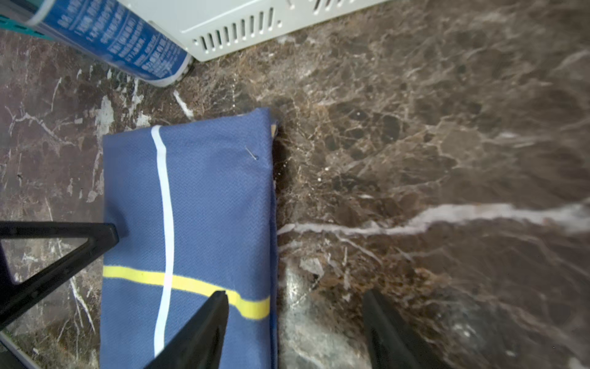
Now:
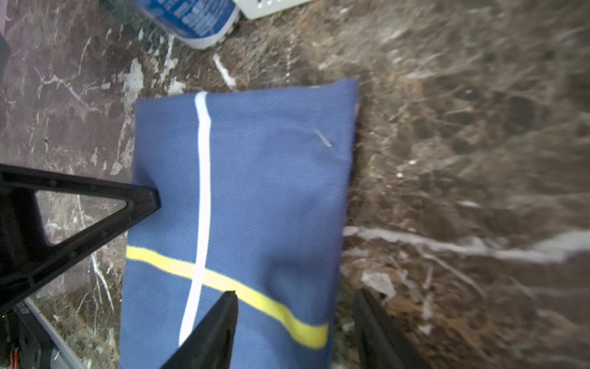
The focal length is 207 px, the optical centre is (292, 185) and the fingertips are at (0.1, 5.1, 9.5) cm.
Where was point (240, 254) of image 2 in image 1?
[200, 256]
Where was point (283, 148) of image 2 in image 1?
[223, 164]
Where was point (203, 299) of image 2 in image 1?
[173, 301]
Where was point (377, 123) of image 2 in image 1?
[301, 141]
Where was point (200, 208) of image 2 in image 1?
[165, 223]
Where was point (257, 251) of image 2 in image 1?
[213, 251]
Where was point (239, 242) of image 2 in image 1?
[199, 246]
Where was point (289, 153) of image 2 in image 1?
[227, 167]
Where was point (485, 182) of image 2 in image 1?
[374, 179]
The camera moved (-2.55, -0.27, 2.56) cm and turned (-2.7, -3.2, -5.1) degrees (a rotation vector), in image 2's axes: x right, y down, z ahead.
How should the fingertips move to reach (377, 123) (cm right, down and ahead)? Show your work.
Match in image 1: (301, 141)
Lens distortion: small
With the camera's turn undone = (301, 141) rotated by (2.7, 3.2, 5.1) degrees = (317, 132)
Shift in x = 317 − 377 = -60 px
Pixels from centre = 317 − 292 = 25 px
Depth = (focal length × move right − pixels from centre × move ahead) ÷ shift = (207 × (-2.55) − 25 × 2.56) ÷ (-60) = (-527.85 − 64) ÷ (-60) = -591.85 ÷ (-60) = 9.9 cm
Right of the camera ≈ 4.1 cm
Down from the camera ≈ -2.7 cm
Offset = (right, down, depth) − fingertips = (4.1, -2.7, 9.9) − (0.1, 5.1, 9.5) = (4.0, -7.8, 0.4) cm
Would the fingertips close on that exact spot? no
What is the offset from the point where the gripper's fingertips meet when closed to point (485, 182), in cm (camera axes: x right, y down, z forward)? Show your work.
Match in image 1: (374, 179)
Lens distortion: small
With the camera's turn undone = (374, 179) rotated by (2.7, 3.2, 5.1) degrees = (388, 177)
Shift in x = 388 − 485 = -97 px
Pixels from centre = 388 − 292 = 96 px
Depth = (focal length × move right − pixels from centre × move ahead) ÷ shift = (207 × (-2.55) − 96 × 2.56) ÷ (-97) = (-527.85 − 245.76) ÷ (-97) = -773.61 ÷ (-97) = 8.0 cm
Right of the camera = (x − centre x) × depth ÷ focal length = (485 − 292) × 8.0 ÷ 207 = 7.5 cm
Down from the camera = (y − centre y) × depth ÷ focal length = (182 − 185) × 8.0 ÷ 207 = -0.1 cm
Offset = (right, down, depth) − fingertips = (7.5, -0.1, 8.0) − (0.1, 5.1, 9.5) = (7.4, -5.2, -1.5) cm
Would the fingertips close on that exact spot? no
